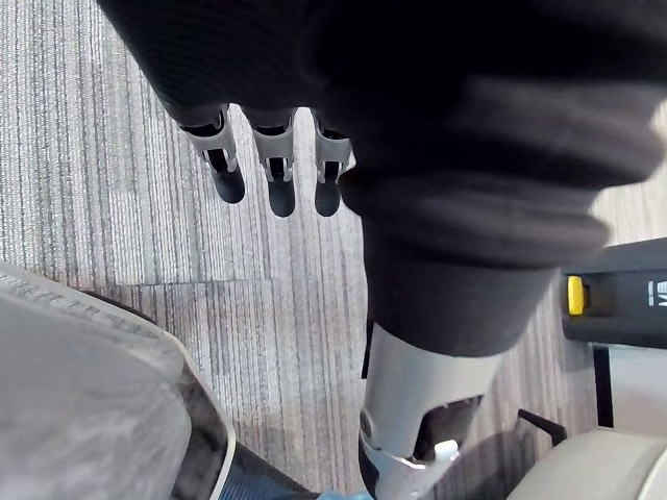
Operator: Point column 329, row 320 is how far from the camera? Tell me briefly.
Robot: Estimated at 47.6 centimetres.
Operator: Range to point column 378, row 272? Tell me briefly.
Robot: Approximately 6.8 centimetres.
Operator: What distance is point column 489, row 367 from the camera at? Tell me briefly.
Robot: Depth: 7.3 centimetres.
Operator: Camera distance of point column 175, row 89? Tell me briefly.
Robot: Looks like 7.4 centimetres.
Operator: Tell me how far into the scene point column 322, row 406 sits, measured from the camera. Tell me briefly.
Robot: Around 45.7 centimetres.
